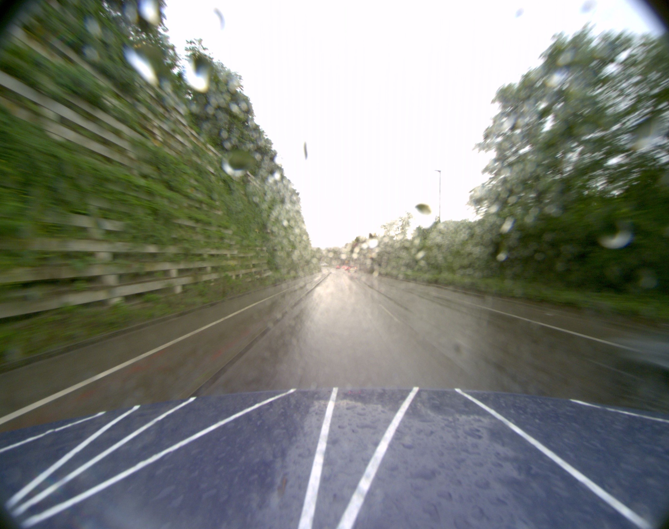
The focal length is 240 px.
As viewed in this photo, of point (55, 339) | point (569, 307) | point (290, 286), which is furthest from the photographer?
point (290, 286)

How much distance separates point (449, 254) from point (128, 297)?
1989 cm

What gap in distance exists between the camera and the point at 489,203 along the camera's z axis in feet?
35.8

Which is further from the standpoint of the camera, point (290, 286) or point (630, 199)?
point (290, 286)

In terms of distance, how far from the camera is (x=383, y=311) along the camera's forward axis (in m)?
8.50

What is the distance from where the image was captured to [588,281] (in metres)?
8.19

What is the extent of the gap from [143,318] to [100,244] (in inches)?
88.2

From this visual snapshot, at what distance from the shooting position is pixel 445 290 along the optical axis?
42.3 feet

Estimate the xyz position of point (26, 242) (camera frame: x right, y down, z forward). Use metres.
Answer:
(-5.60, -0.40, 4.38)

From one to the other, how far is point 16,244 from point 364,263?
60.4 meters

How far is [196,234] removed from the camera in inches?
414

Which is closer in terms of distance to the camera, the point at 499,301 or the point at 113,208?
the point at 113,208

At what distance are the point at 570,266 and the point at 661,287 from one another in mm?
3935

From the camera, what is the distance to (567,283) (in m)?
8.70

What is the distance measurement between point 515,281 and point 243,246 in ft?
51.4

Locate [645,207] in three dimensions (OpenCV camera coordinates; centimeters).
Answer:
(900, -163, 683)

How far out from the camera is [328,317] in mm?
7734

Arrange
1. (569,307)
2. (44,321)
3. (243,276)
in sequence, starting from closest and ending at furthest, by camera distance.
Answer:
(44,321)
(569,307)
(243,276)

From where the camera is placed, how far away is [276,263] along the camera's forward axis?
23218 millimetres

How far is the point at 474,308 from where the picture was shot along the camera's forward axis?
28.1 ft

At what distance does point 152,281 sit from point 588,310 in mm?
12493

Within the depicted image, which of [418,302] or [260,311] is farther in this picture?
[418,302]

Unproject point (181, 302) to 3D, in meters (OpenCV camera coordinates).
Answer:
(-5.34, 1.33, 8.31)
